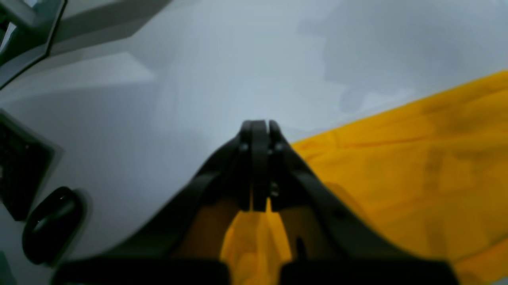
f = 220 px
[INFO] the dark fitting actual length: 4.3 inches
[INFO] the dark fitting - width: 2.7 inches
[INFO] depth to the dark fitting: 11.0 inches
